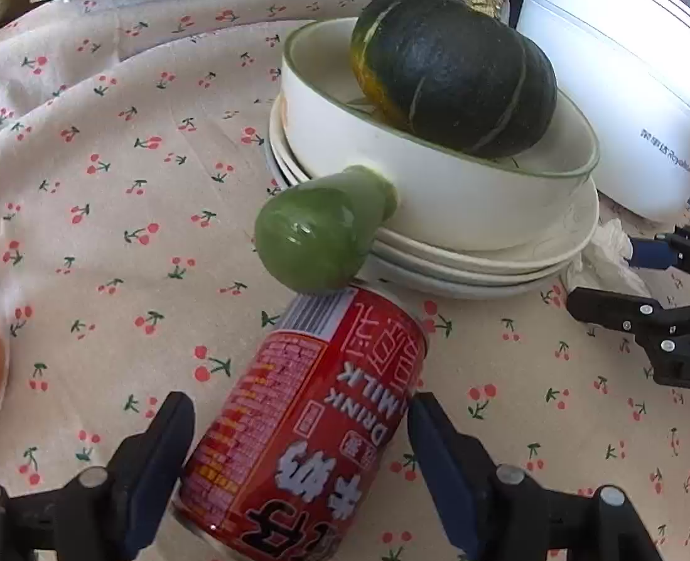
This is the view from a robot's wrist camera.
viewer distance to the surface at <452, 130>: 143 mm
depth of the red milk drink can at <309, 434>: 87 mm
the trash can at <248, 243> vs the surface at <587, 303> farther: can't see any trash can
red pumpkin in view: 0
